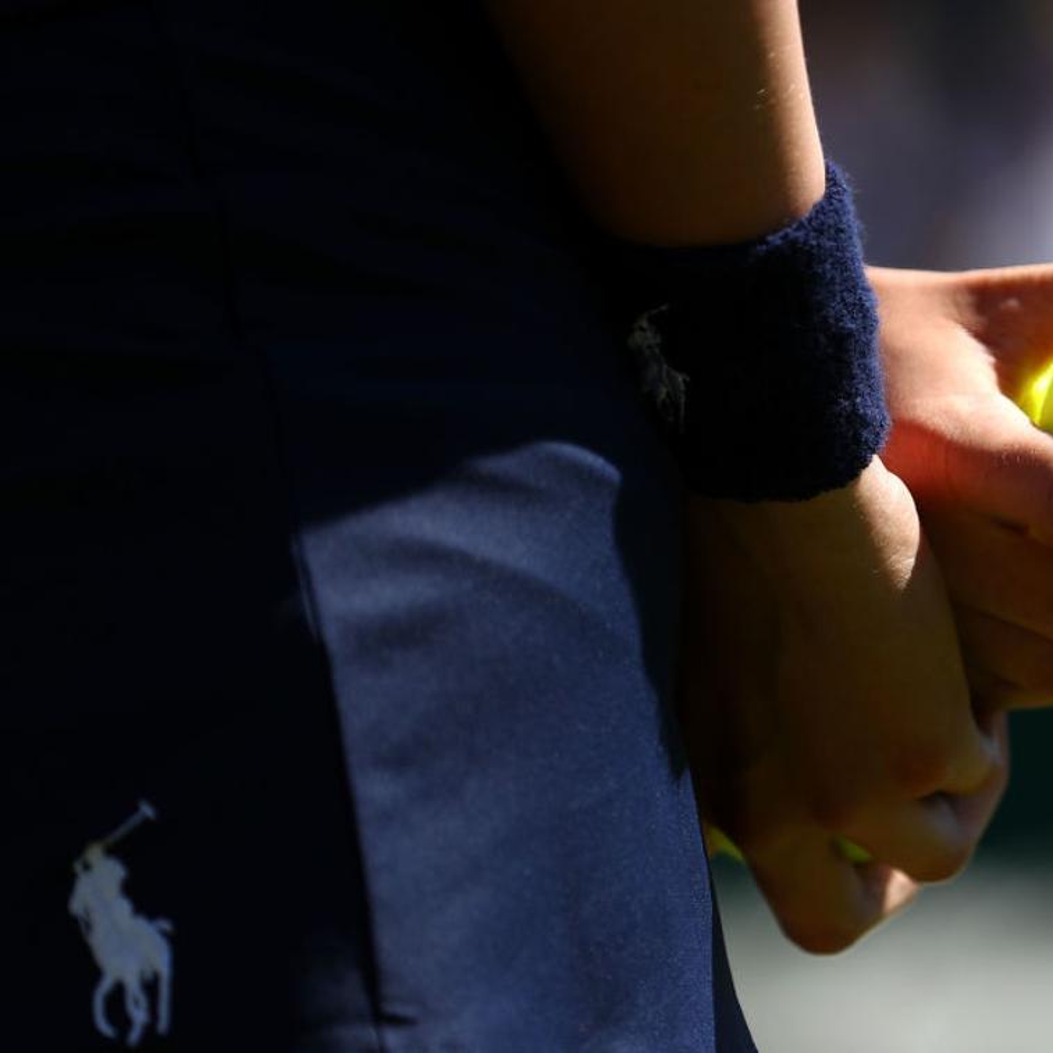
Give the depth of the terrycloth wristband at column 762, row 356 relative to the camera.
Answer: Roughly 55.5 centimeters.
